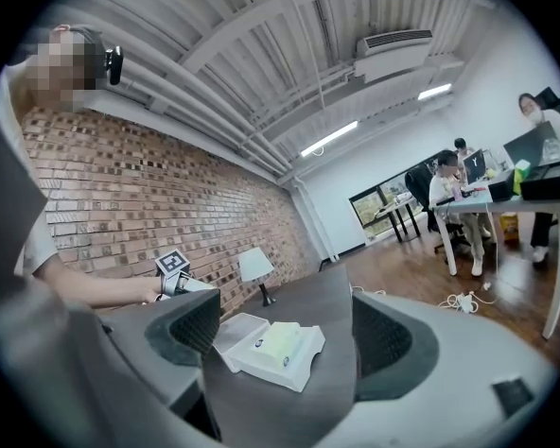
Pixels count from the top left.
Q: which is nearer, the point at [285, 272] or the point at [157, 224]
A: The point at [157, 224].
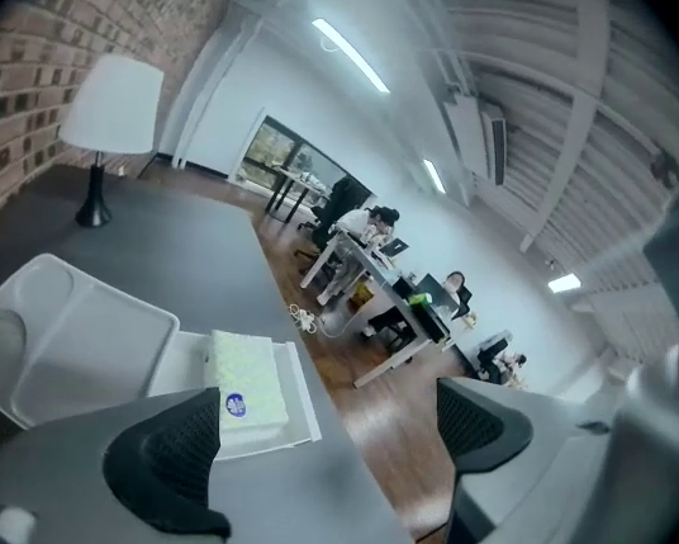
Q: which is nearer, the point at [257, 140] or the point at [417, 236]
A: The point at [257, 140].
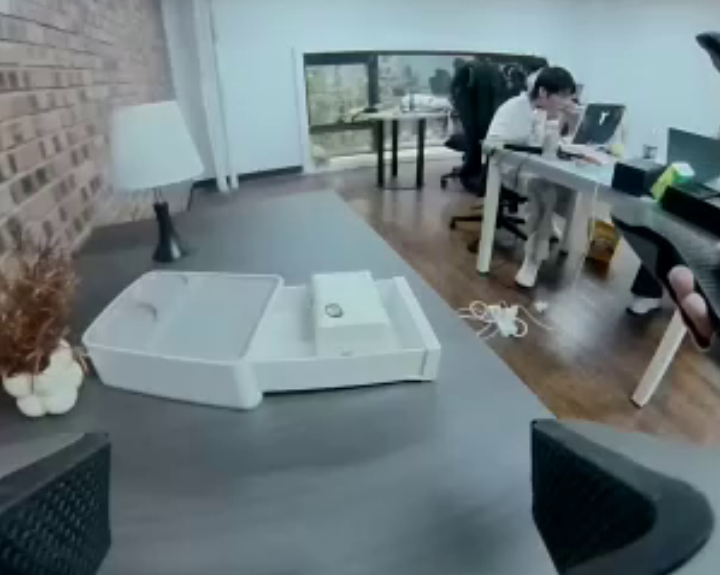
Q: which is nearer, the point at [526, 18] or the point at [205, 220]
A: The point at [205, 220].
